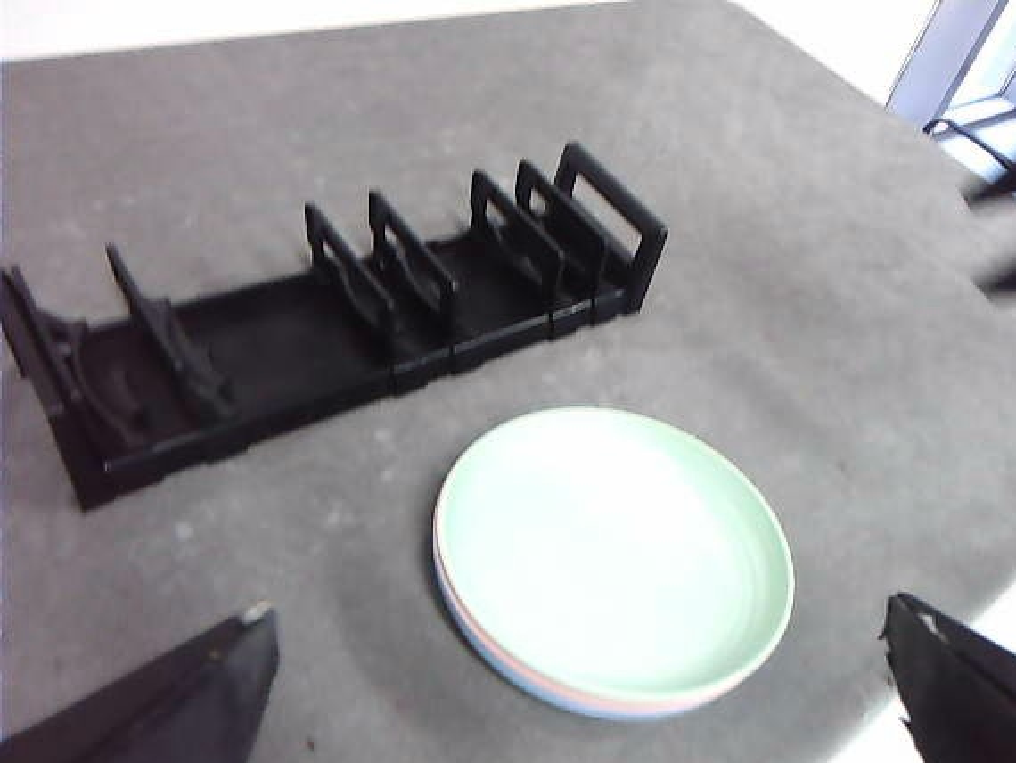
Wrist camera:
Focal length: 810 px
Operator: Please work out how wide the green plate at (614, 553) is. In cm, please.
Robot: Around 20.9 centimeters, I'd say.
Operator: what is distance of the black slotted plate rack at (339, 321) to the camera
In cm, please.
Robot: Roughly 55.5 centimeters from the viewpoint.
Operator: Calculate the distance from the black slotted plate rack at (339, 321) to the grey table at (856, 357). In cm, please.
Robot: Somewhere around 41.3 centimeters.
